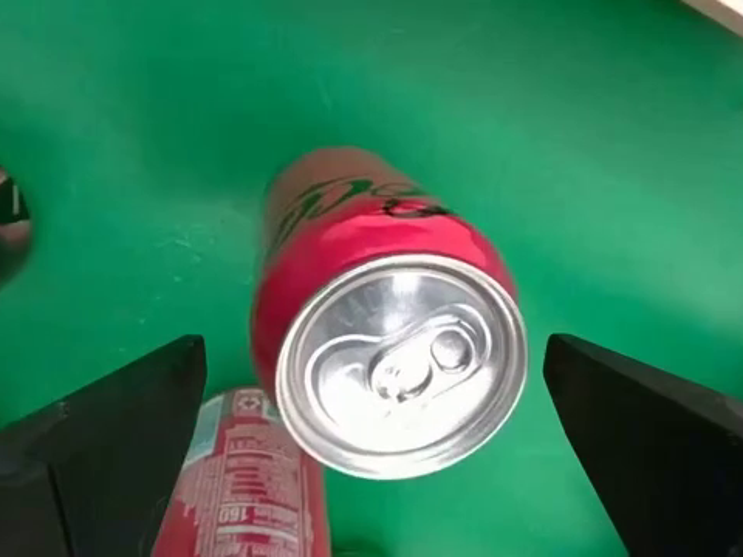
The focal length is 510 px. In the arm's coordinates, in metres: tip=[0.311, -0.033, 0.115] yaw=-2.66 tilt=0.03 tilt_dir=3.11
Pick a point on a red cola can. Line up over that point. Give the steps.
Red cola can: at (400, 364)
Going straight down, the gripper lands at: (387, 361)
Gap right in the picture ≈ 0.002 m
Gap up in the picture ≈ 0.001 m
Picture right, in the arm's axes = (cos(yaw), sin(yaw)) = (cos(-2.66), sin(-2.66)) = (-0.886, -0.463)
Picture up, in the arm's axes = (-sin(yaw), cos(yaw)) = (0.463, -0.886)
Move = gap right × picture right + gap up × picture up = 0.002 × (-0.886, -0.463) + 0.001 × (0.463, -0.886) = (-0.001, -0.002) m
New position = tip + move = (0.311, -0.033) + (-0.001, -0.002) = (0.310, -0.035) m
Distance to move = √((-0.001)² + (-0.002)²) = 0.002 m
Lined up before the move (within 0.02 m)? 0.002 < 0.02, so yes
